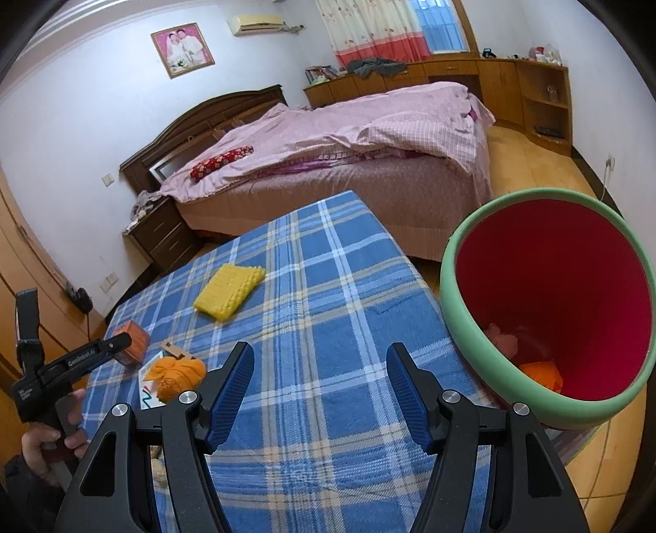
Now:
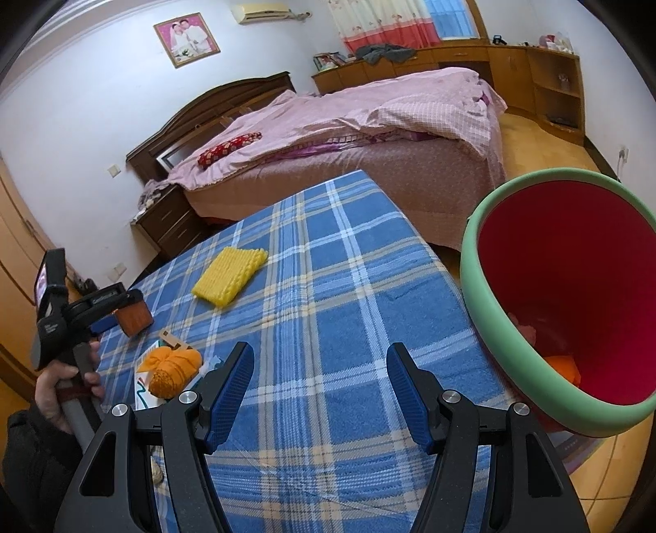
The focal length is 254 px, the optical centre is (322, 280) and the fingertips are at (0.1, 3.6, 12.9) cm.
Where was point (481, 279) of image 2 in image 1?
[457, 296]
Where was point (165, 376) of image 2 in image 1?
[173, 384]
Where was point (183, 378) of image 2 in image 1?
[190, 385]
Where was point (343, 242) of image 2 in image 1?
[335, 262]
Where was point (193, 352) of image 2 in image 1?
[197, 362]
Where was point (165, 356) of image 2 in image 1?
[171, 365]
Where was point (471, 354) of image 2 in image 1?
[448, 360]
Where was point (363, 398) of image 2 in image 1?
[355, 399]
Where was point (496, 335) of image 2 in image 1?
[470, 343]
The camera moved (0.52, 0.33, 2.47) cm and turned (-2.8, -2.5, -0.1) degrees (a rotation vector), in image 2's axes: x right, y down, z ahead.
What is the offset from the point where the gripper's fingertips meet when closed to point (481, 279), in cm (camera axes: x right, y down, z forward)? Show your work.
Same point in image 1: (457, 296)
Lens distortion: too large to triangulate
Estimated depth ≈ 13.2 cm
Right of the camera ≈ 9.6 cm
Down from the camera ≈ -0.1 cm
Offset = (right, down, depth) − fingertips = (9.6, -0.1, 13.2) − (0.1, 3.6, 12.9) = (9.5, -3.7, 0.3) cm
Between the fingers? no
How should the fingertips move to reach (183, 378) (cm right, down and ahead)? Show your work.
Same point in image 1: (190, 385)
Lens distortion: large, but it has little effect on this depth
With the camera's turn undone = (190, 385) rotated by (2.8, 2.5, 0.1) degrees = (206, 369)
Shift in x = 206 − 183 = 23 px
Pixels from centre = 206 − 322 = -116 px
Depth = (focal length × move right − pixels from centre × move ahead) ÷ shift = (254 × 0.52 − (-116) × 2.47) ÷ 23 = (132.08 − (-286.52)) ÷ 23 = 418.6 ÷ 23 = 18.2 cm
Right of the camera ≈ -11.9 cm
Down from the camera ≈ 8.3 cm
Offset = (right, down, depth) − fingertips = (-11.9, 8.3, 18.2) − (0.1, 3.6, 12.9) = (-12.0, 4.7, 5.3) cm
Between the fingers? no
